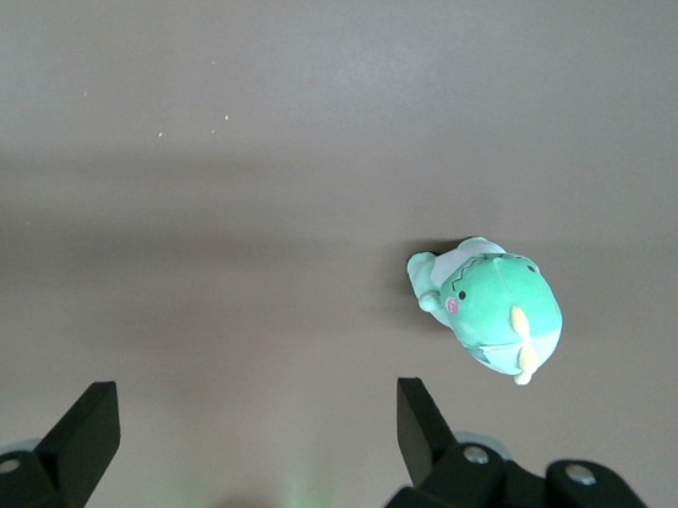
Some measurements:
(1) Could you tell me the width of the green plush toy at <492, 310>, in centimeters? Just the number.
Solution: 9.8
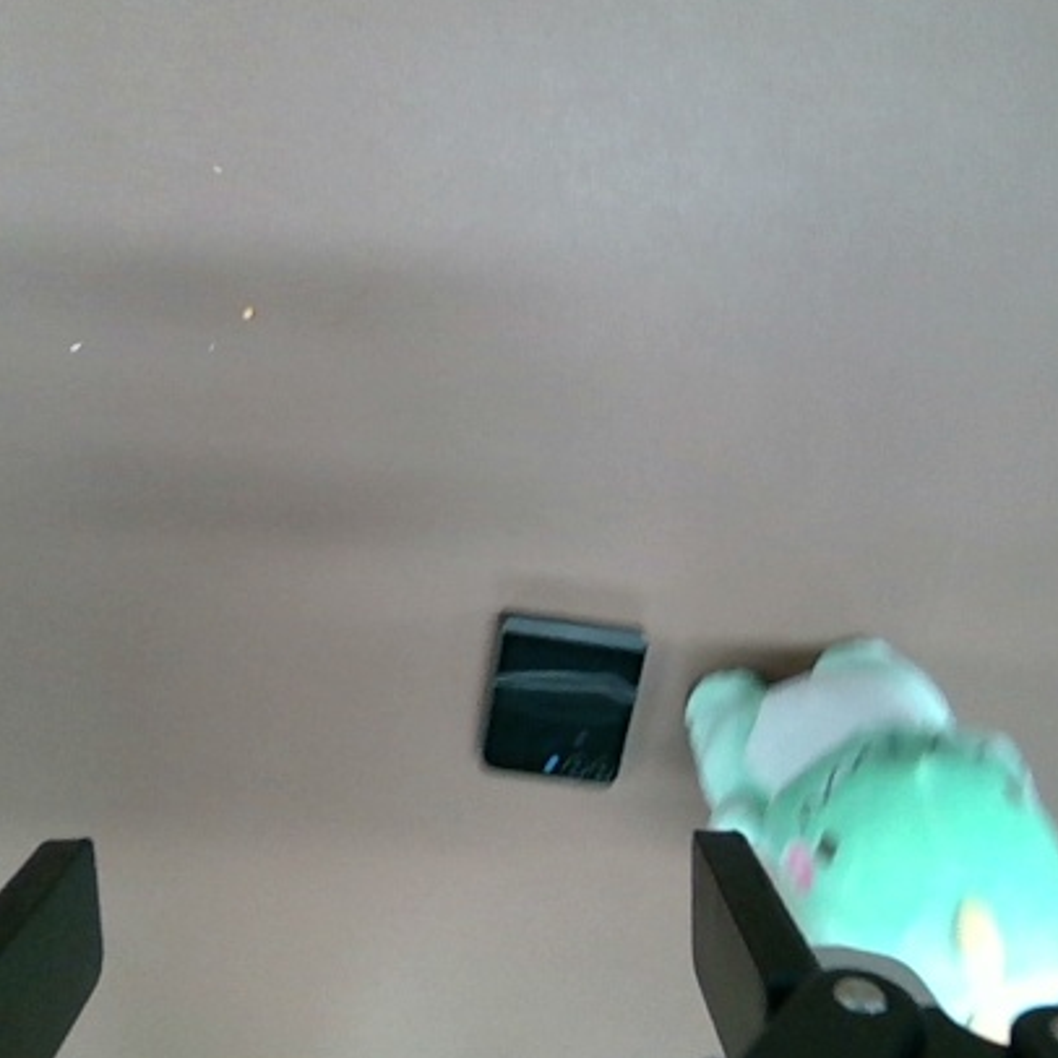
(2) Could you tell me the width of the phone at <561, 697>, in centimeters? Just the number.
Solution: 7.2
